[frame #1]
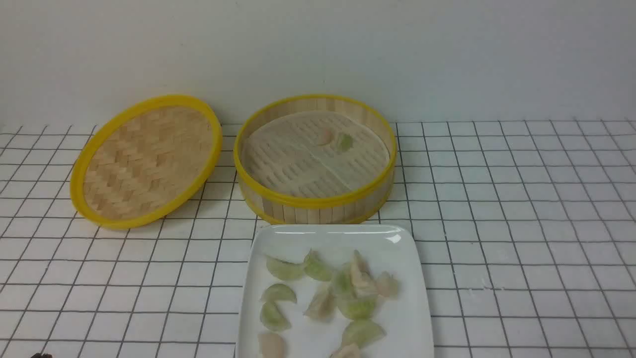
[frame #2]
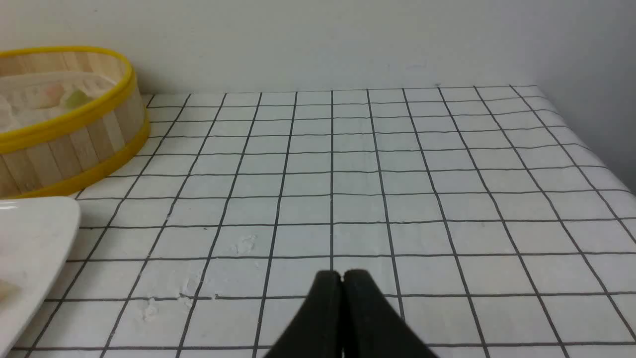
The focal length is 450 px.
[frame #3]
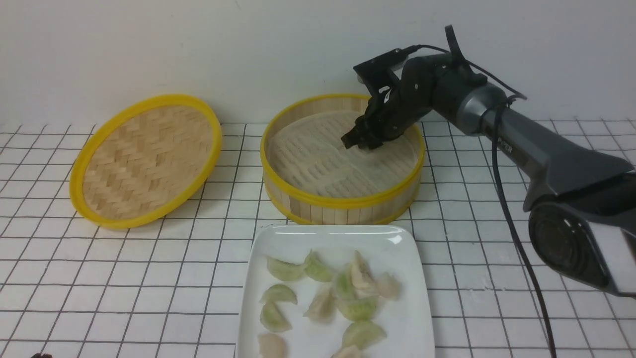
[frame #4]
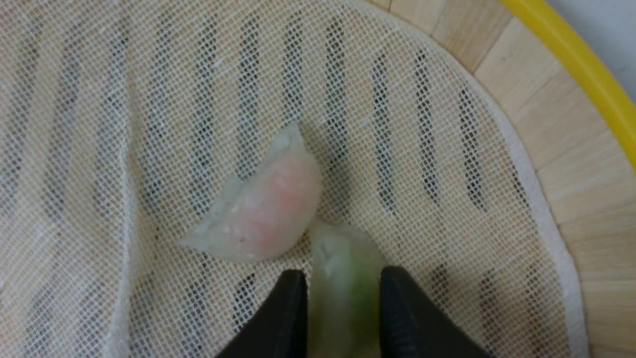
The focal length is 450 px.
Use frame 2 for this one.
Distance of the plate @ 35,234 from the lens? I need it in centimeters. approx. 35.6 cm
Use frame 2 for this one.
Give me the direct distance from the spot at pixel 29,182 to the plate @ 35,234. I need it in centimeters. approx. 6.6 cm
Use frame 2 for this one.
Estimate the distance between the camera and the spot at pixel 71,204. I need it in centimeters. approx. 36.3 cm
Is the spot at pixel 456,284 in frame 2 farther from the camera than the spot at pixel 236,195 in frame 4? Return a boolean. true
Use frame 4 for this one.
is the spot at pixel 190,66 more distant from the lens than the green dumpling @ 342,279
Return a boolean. true
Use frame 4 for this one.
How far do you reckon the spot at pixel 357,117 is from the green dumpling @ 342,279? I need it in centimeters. approx. 5.1 cm
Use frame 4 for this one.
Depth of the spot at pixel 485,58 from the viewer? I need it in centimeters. approx. 13.1 cm
